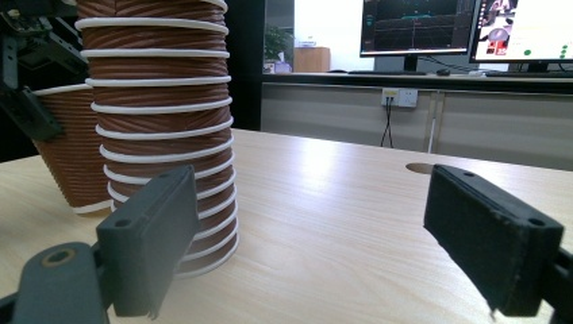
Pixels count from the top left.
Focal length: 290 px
- Which would the camera see as farther away: the single cup @ column 66, row 155 or the point at column 396, row 193?
- The point at column 396, row 193
- Where along the depth axis is the point at column 310, row 159, counting from the camera?
- 45.0 cm
- Range to the point at column 269, row 61?
- 207.1 cm
- Can you tell how far the point at column 400, row 301 is from the camera?
- 17.7 cm
- Of the two, the point at column 118, row 159 and the point at column 288, row 24, which is closest to the camera?
- The point at column 118, row 159
